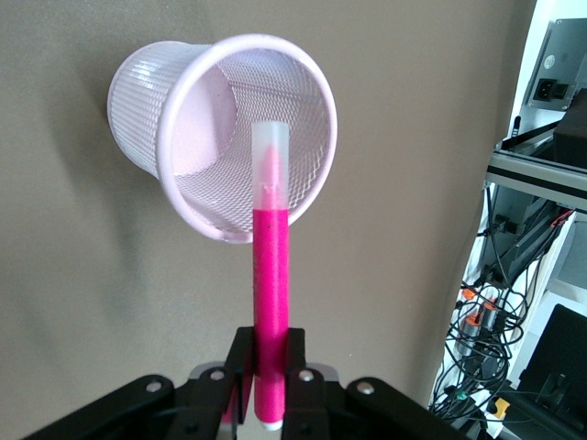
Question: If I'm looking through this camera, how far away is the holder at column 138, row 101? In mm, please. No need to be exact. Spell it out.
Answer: one hundred sixty-six millimetres

